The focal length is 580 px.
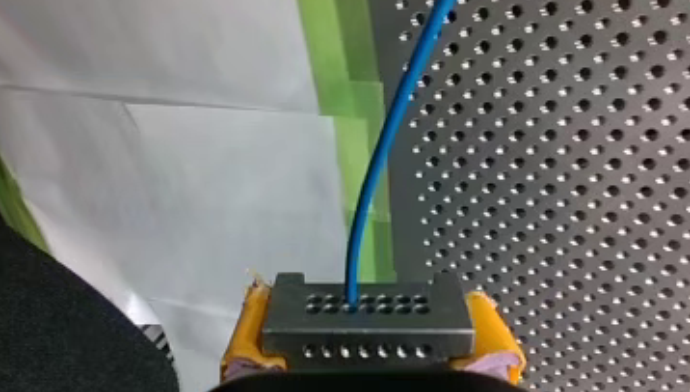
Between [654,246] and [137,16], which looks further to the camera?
[137,16]

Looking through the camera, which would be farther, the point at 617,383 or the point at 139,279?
the point at 139,279

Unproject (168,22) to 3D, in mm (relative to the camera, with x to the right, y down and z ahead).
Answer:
(-134, -131, 454)

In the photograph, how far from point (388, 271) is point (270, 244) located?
0.379 feet

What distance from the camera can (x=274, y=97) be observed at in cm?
44.9

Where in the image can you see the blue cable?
[386, 143]

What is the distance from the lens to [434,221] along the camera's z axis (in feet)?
1.475

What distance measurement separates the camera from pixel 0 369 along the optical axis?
1.875 ft

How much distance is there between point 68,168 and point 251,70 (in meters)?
0.254

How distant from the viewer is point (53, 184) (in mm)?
606

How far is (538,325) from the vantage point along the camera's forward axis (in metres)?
0.461

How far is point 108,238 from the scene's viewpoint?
0.623 metres

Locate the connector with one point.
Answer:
[369, 319]

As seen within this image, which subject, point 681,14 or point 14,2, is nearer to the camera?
point 681,14

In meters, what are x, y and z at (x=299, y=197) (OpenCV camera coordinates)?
(-0.038, 0.002, 0.491)

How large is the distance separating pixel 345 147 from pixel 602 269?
0.210 meters

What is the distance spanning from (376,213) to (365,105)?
0.298 feet

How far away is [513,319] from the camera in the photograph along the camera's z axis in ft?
1.535

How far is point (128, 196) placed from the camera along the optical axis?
1.891 ft
